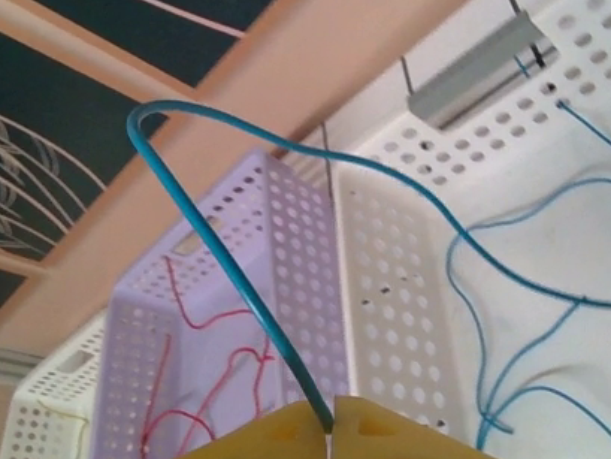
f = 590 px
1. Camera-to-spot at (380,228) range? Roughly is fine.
363 mm
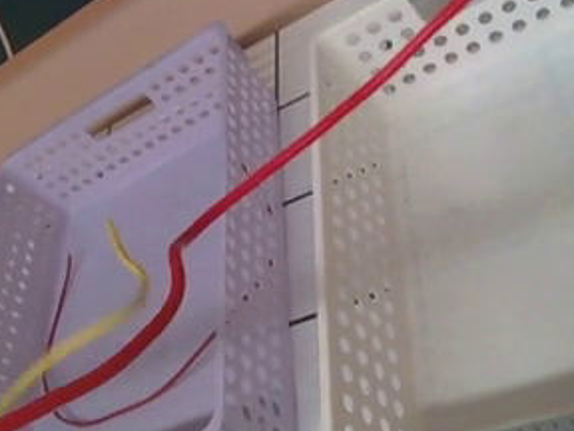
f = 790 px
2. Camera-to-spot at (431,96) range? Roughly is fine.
519 mm
